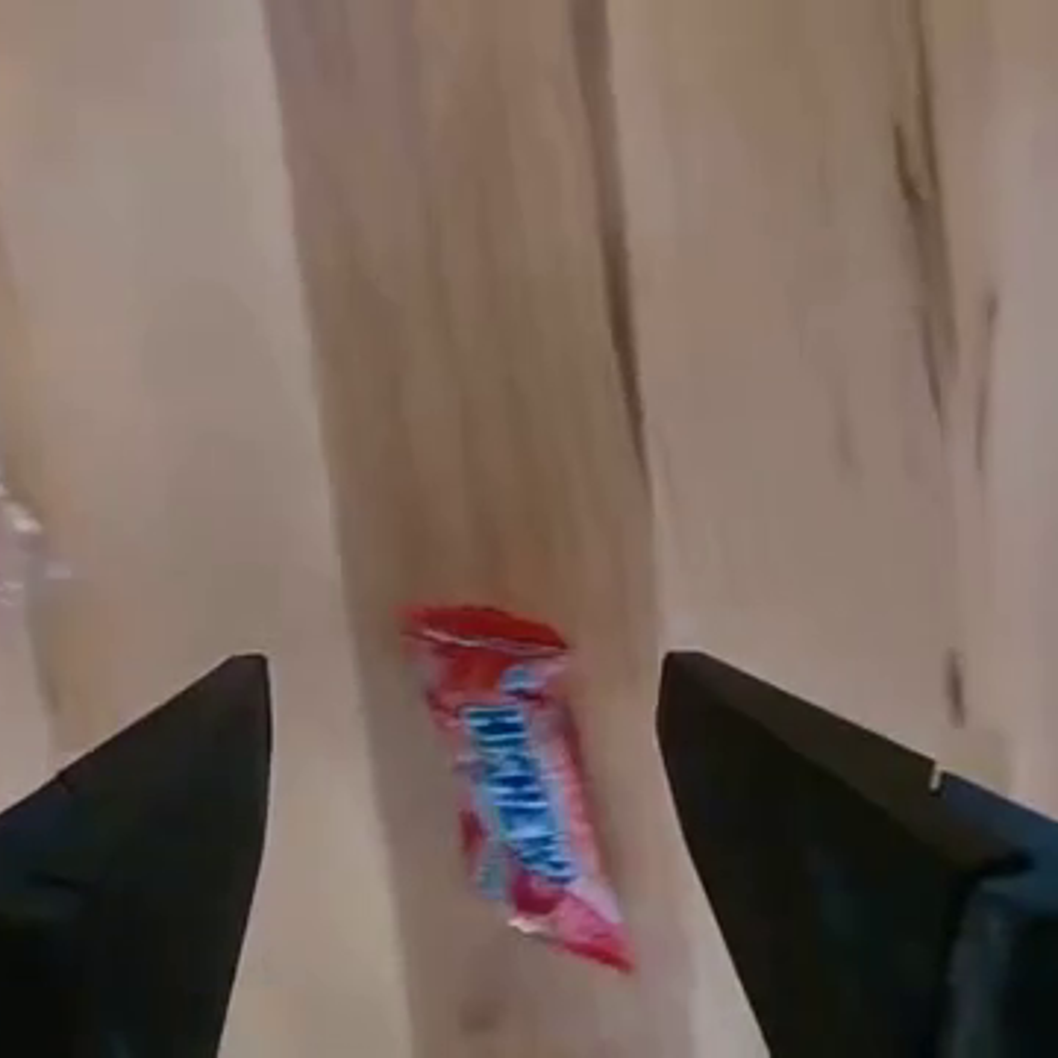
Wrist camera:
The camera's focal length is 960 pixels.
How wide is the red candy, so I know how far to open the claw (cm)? 1.9 cm
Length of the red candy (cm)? 5.6 cm
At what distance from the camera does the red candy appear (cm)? 14.1 cm
